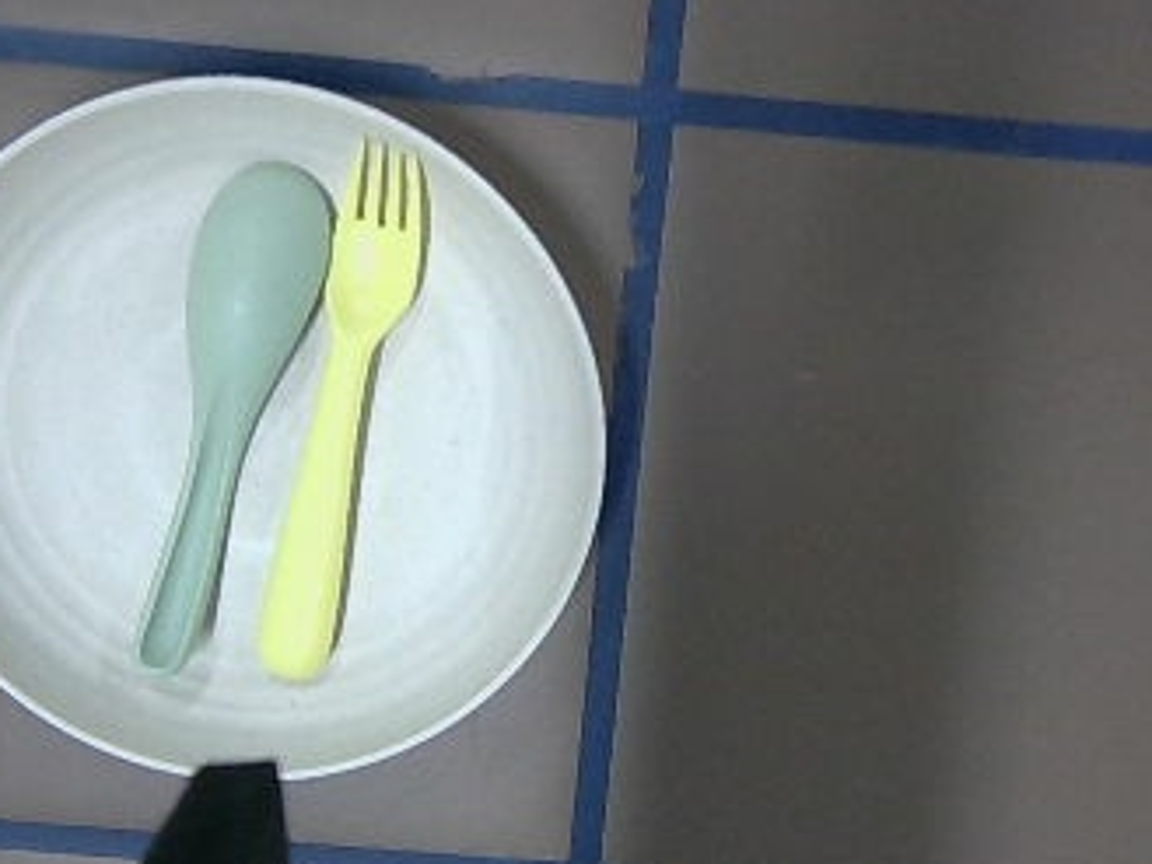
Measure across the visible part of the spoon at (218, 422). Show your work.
Actual size: about 15.5 cm
Endpoints: (156, 670), (283, 164)
Apparent size = sqrt((283 - 156)^2 + (670 - 164)^2) = 522 px
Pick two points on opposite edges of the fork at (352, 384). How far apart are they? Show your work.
Actual size: about 15.6 cm
Endpoints: (296, 681), (397, 151)
Apparent size = sqrt((397 - 296)^2 + (681 - 151)^2) = 540 px
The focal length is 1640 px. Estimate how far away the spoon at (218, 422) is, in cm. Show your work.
Depth = focal length * actual size / apparent size = 1640 * 15.5 / 522 = 48.7 cm
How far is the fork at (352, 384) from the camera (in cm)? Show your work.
Depth = focal length * actual size / apparent size = 1640 * 15.6 / 540 = 47.4 cm
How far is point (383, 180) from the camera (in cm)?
44.6
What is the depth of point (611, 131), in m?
0.457
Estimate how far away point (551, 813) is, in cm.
50.0
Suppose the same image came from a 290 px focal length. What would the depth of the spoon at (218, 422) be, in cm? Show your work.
Depth = focal length * actual size / apparent size = 290 * 15.5 / 522 = 8.6 cm
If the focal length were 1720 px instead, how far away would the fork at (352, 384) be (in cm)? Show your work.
Depth = focal length * actual size / apparent size = 1720 * 15.6 / 540 = 49.7 cm
